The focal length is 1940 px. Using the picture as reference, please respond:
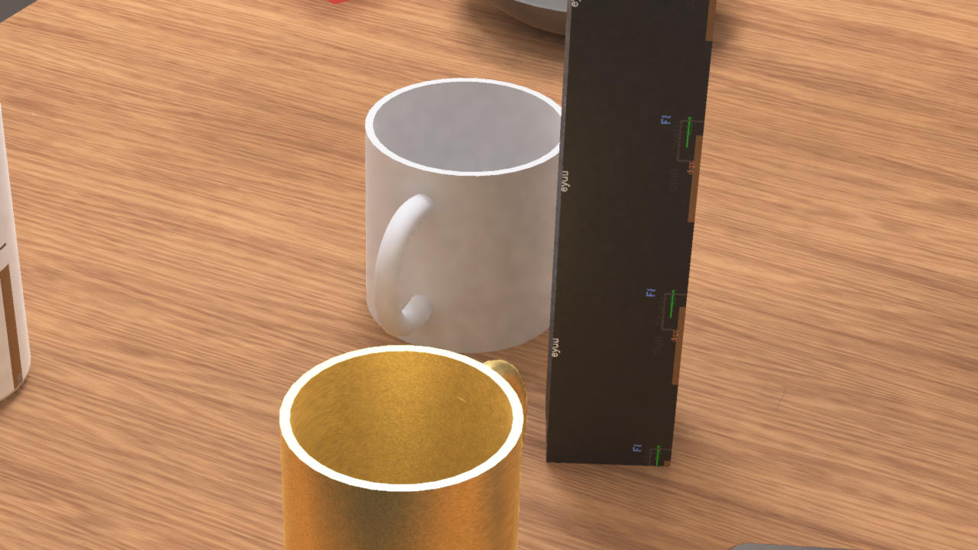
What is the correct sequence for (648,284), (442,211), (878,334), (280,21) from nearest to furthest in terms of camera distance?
(648,284), (442,211), (878,334), (280,21)

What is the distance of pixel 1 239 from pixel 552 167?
21.1 cm

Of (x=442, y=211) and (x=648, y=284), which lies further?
(x=442, y=211)

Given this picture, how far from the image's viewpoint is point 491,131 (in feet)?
2.696

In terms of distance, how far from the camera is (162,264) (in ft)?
2.749

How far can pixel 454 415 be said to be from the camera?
2.064 feet

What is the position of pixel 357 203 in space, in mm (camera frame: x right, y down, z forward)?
(-60, -33, 886)

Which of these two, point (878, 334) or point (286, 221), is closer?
point (878, 334)

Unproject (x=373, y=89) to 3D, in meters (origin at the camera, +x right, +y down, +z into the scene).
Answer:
(-0.058, -0.094, 0.982)

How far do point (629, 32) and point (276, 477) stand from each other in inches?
8.46

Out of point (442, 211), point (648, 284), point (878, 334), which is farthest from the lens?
point (878, 334)

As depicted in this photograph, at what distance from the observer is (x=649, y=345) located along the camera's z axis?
27.51 inches

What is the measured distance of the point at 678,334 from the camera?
696mm

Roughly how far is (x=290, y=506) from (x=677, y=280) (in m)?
0.172

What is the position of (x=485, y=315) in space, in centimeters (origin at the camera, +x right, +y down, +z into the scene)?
(-0.1, 1.6, 77.9)

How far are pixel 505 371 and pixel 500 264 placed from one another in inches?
5.30

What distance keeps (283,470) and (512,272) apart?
20.6 cm

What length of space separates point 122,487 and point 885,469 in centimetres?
28.4

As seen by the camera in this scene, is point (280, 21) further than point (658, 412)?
Yes

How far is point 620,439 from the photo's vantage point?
722 millimetres

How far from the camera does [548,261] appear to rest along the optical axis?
0.785 m

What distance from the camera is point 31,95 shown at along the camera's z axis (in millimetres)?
966

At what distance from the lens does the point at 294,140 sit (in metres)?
0.934
